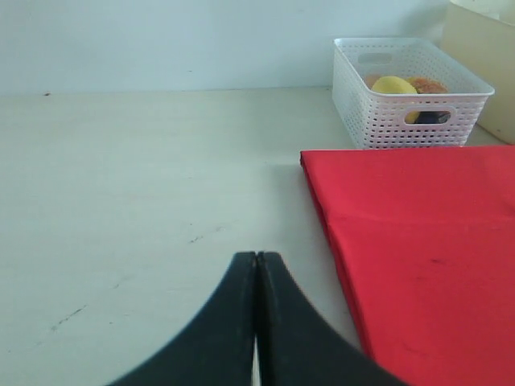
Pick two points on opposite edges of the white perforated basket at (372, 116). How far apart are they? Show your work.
Actual span ~ 22.6 cm
Edges: (332, 93), (492, 93)
Span in the image = 492 - 332 = 160 px
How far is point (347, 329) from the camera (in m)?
0.304
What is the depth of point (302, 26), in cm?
62.7
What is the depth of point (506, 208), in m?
0.394
